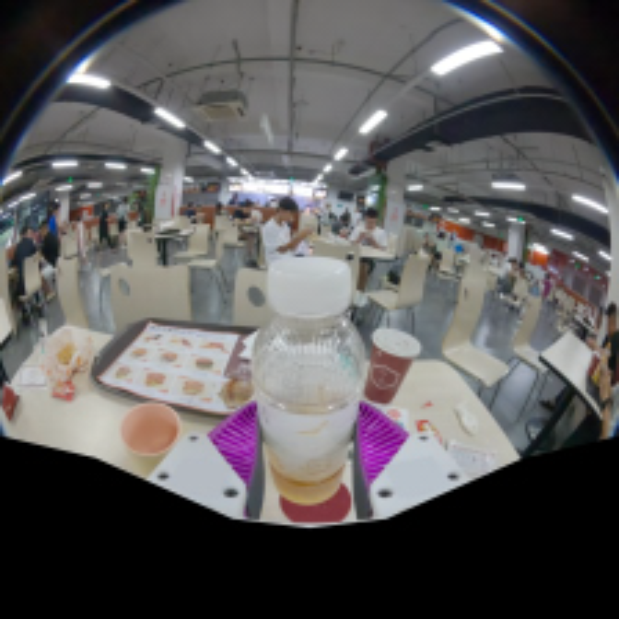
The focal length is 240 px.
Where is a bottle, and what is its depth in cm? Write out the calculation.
Pixel: (308, 363)
Edge pixels: (255, 381), (360, 381)
Apparent size = 360 − 255 = 105 px
Actual size ≈ 4.5 cm
Depth = focal length × actual size / apparent size = 240 × 4.5 / 105 = 10.3 cm
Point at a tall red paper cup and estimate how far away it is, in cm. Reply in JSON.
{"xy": [393, 352], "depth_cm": 37.4}
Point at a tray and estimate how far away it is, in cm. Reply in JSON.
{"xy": [122, 341], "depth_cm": 44.0}
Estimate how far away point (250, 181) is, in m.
6.967
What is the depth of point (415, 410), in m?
0.405
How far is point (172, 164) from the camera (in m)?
5.126
